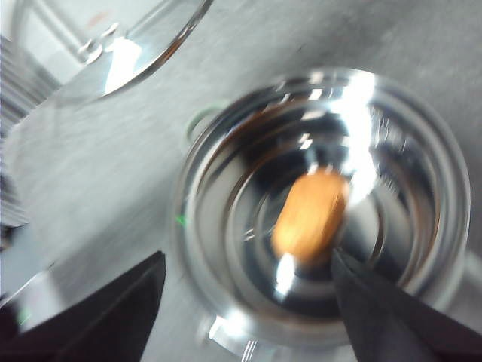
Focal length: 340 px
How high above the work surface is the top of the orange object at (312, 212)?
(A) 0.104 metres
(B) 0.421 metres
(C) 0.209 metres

A

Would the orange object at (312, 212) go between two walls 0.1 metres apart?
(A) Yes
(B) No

A

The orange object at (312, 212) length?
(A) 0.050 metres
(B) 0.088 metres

B

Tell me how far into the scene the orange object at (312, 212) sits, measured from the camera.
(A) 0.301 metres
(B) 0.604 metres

A

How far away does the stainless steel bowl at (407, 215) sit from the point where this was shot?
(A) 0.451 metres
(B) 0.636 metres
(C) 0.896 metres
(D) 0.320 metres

D

